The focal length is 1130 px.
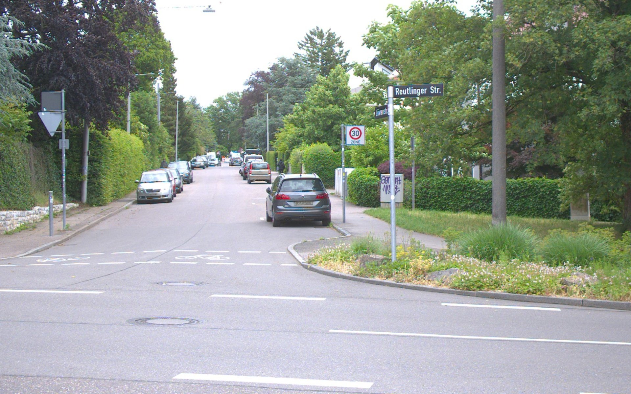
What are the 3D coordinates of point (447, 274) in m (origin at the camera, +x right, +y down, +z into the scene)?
(2.00, 1.21, 16.79)

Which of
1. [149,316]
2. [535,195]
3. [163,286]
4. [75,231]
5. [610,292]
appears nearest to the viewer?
[149,316]

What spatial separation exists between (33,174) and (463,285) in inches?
1043

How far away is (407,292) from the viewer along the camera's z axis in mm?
16249

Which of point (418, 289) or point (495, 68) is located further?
point (495, 68)

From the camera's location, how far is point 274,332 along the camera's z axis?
11.3 metres

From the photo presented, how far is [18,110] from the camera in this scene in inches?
1410

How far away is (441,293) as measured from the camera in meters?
16.2

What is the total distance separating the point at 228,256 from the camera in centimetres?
2254

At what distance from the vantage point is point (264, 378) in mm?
8602

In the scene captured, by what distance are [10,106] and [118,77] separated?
26.5 feet

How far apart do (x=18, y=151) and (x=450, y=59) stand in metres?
15.7

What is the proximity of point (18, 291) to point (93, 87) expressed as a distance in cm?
2888

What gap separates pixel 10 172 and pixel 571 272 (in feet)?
79.7

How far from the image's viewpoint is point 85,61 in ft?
138

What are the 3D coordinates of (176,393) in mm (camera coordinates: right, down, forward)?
(-951, 1386, 7830)

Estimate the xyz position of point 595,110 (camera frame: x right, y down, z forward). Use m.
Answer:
(6.41, -1.86, 25.59)

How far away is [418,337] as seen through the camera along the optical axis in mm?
11303

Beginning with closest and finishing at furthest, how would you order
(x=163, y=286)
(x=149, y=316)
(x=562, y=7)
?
(x=149, y=316)
(x=163, y=286)
(x=562, y=7)

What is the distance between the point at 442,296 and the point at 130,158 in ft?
133

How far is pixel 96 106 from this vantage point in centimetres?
4370

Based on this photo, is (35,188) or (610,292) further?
(35,188)

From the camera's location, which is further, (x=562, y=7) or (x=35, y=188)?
(x=35, y=188)
